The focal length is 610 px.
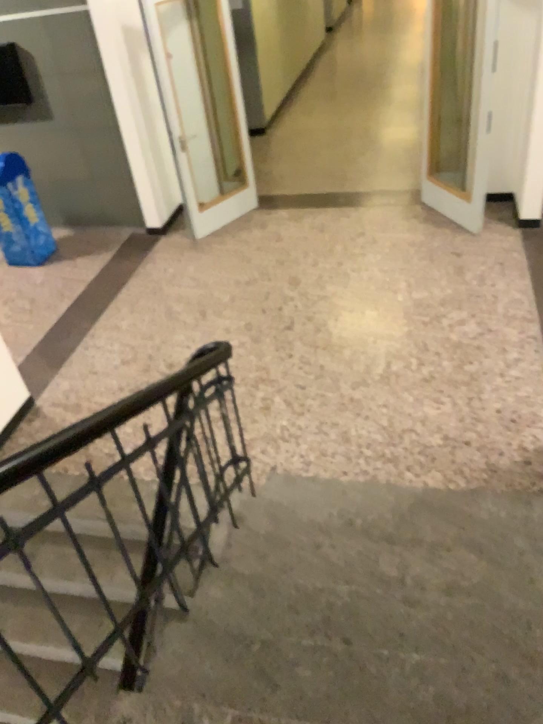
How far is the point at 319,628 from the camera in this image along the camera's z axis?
2.08 m

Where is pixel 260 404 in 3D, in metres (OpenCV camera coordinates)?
(-0.07, 0.33, 4.05)

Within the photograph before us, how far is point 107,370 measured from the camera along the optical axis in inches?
178

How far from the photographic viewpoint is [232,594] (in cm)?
228

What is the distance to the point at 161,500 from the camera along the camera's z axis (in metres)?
2.18

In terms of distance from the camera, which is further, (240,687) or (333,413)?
(333,413)

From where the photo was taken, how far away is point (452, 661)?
189cm

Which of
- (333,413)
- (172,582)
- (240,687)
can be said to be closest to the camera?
(240,687)

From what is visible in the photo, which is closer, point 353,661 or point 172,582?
point 353,661

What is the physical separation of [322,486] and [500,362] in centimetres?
168

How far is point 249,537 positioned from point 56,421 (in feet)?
6.47

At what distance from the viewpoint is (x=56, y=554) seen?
130 inches

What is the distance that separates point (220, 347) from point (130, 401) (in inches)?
32.8

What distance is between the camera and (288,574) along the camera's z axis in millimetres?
2396

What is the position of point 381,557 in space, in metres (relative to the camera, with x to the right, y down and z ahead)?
(0.46, 0.83, 2.48)

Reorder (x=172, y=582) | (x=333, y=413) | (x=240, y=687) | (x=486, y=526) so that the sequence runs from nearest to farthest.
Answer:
(x=240, y=687)
(x=172, y=582)
(x=486, y=526)
(x=333, y=413)

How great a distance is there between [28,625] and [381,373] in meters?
2.57

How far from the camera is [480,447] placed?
3512 millimetres

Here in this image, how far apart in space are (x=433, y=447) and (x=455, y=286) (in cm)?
180

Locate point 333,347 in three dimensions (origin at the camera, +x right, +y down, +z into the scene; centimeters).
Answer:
(46, -5, 445)

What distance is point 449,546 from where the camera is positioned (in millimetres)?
2553

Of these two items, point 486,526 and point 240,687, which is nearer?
point 240,687

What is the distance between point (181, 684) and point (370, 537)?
108 centimetres
